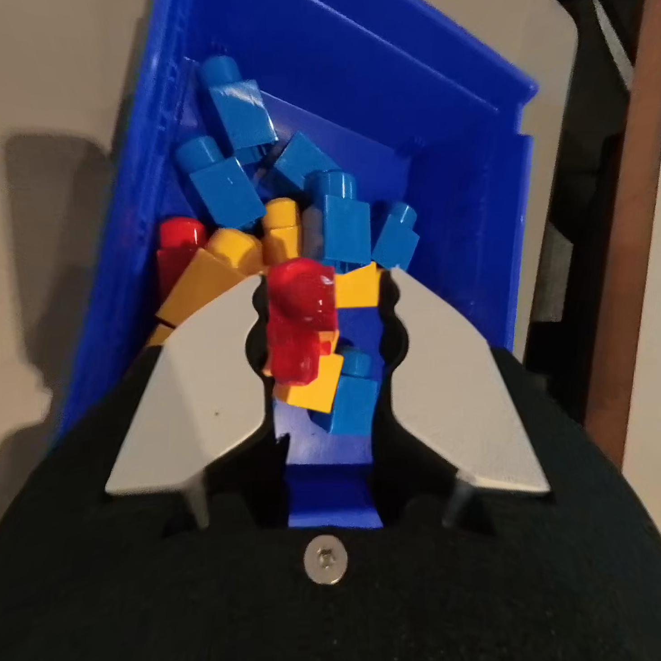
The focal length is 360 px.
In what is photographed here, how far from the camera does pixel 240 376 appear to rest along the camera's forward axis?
0.082 m

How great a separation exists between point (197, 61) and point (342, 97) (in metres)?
0.095

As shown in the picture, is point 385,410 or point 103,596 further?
point 385,410

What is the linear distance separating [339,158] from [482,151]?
0.332ft

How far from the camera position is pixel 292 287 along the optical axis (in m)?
0.138

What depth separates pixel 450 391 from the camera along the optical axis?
7.9 centimetres

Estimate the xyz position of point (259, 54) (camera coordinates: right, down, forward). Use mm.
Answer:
(-43, -170, 211)

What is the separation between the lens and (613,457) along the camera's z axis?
0.980 feet

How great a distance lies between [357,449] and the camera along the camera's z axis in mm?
284

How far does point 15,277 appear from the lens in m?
0.190

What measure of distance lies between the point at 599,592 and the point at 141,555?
6.1 cm

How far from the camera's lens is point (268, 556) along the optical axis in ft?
0.165

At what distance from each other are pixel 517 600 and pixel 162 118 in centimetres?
18.7

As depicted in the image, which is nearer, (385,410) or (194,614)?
(194,614)

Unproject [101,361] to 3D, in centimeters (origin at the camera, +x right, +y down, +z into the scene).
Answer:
(-8.1, 1.0, 12.9)

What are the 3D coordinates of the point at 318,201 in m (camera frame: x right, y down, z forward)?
(-0.007, -0.075, 0.204)

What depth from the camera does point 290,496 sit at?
229 millimetres

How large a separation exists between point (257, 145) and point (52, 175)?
4.50 inches

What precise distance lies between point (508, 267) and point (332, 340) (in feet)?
0.374

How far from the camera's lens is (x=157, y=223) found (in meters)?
0.191
